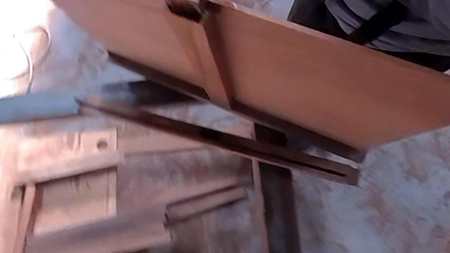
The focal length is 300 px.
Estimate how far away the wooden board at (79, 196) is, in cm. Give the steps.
Edges: (35, 209), (116, 191)
Actual span ≈ 28.9 cm
Apparent span = √((116 − 35)² + (209 − 191)²) = 83 px
Depth = focal length × actual span ÷ apparent span = 300 × 28.9 ÷ 83 = 104.5 cm
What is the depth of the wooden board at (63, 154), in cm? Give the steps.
Edges: (6, 163), (117, 148)
Actual span ≈ 41.1 cm
Apparent span = √((117 − 6)² + (163 − 148)²) = 112 px
Depth = focal length × actual span ÷ apparent span = 300 × 41.1 ÷ 112 = 110.1 cm
